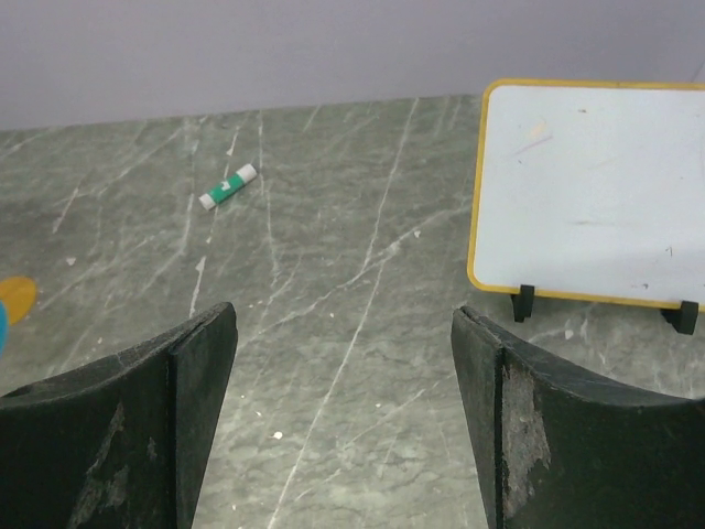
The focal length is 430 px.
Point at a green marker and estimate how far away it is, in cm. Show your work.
Pixel: (246, 173)
Edge pixels: (202, 205), (255, 168)
Size in the image = √((255 - 202)² + (205 - 168)²) = 65 px
Physical size ≈ 8.4 cm
Depth = focal length × physical size / size in the image = 430 × 8.4 / 65 = 55.6 cm
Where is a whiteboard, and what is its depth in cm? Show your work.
Pixel: (588, 208)
Edge pixels: (586, 299), (592, 83)
Size in the image = √((592 - 586)² + (299 - 83)²) = 216 px
Physical size ≈ 20.9 cm
Depth = focal length × physical size / size in the image = 430 × 20.9 / 216 = 41.6 cm
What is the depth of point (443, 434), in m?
0.391
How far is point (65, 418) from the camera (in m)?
0.063
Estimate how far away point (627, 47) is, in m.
0.570
